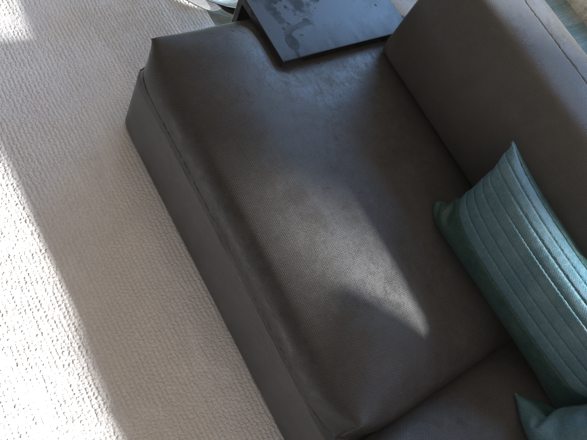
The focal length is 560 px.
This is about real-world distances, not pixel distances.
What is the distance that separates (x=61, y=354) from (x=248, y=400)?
0.44 metres

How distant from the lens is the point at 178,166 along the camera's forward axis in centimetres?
132

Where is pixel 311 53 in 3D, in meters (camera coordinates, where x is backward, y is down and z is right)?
(-1.36, -0.41, 0.04)

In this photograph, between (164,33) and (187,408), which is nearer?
(187,408)

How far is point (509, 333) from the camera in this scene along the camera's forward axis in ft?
3.89

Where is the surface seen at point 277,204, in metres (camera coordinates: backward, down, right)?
(-1.18, -0.03, -0.03)

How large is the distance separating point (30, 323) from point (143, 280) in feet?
0.87

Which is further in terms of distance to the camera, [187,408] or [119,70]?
[119,70]

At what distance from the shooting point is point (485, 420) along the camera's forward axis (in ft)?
3.68

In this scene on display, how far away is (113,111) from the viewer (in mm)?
1559

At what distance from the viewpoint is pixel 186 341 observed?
1.37 m

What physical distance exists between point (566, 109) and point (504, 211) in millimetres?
246

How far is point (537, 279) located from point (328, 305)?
1.35 feet

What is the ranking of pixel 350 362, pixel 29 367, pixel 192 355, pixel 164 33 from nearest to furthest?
pixel 350 362
pixel 29 367
pixel 192 355
pixel 164 33

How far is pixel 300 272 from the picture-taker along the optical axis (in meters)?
1.14

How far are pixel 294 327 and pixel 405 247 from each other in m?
0.30

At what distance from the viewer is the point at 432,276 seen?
1212 mm

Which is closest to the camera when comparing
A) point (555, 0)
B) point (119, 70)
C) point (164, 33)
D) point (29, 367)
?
point (29, 367)

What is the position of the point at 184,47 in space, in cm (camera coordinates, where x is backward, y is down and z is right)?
(-127, -39, -25)

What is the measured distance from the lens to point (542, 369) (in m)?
1.14

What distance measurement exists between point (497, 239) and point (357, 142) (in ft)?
1.25

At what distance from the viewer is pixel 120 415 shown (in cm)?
125

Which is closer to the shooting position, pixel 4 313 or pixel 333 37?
pixel 4 313
